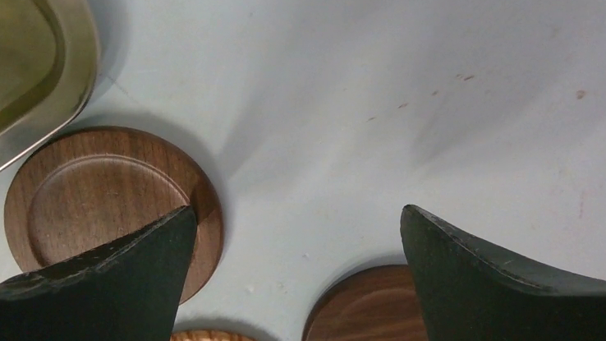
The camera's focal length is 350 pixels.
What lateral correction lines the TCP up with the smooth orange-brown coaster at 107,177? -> 79mm left
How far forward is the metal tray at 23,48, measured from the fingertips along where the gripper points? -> 37mm
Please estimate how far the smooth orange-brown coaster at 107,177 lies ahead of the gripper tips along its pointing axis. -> 9mm
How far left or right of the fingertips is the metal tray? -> 103mm left
